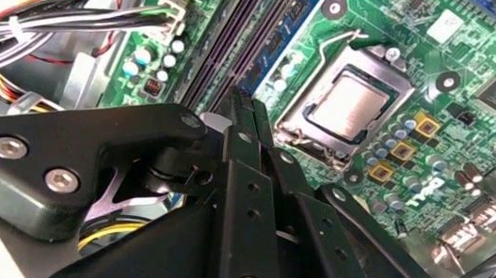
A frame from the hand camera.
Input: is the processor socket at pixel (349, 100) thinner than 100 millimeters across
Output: yes
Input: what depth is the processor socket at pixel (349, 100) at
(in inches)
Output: around 8 inches
